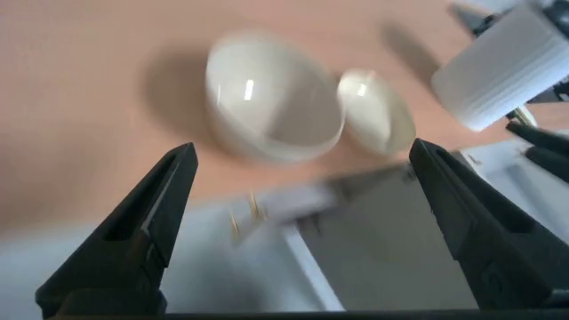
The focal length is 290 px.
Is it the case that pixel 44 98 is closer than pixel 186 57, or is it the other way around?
pixel 44 98

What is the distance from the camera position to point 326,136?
30.7 centimetres

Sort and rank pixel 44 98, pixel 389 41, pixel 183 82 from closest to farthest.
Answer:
pixel 44 98 < pixel 183 82 < pixel 389 41

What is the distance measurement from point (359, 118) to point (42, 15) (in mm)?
406

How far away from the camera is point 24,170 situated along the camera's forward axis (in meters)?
0.213

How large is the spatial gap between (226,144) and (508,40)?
0.507 m

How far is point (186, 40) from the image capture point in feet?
1.239

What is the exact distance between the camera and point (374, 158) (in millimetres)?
413

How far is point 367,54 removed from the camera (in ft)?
2.003

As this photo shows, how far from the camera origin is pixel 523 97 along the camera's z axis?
0.520 meters

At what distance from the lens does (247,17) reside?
18.86 inches

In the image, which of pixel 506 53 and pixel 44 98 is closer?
pixel 44 98

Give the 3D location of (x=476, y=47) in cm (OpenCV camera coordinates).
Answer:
(35.0, -20.8, 52.1)

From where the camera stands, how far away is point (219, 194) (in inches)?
10.75

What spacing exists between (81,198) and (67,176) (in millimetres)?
22

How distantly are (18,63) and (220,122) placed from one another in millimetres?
187

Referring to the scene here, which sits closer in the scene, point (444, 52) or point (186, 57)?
point (186, 57)

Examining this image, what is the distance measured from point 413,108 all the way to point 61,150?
55.1 centimetres

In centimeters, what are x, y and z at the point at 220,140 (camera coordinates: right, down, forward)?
(-6.5, -2.2, 29.8)

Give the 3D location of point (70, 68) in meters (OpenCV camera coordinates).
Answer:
(-0.206, -0.090, 0.278)

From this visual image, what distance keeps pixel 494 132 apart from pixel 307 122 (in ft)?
1.917

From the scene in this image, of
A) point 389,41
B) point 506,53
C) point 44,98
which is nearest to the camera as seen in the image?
point 44,98

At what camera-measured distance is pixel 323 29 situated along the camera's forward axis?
58.2 cm
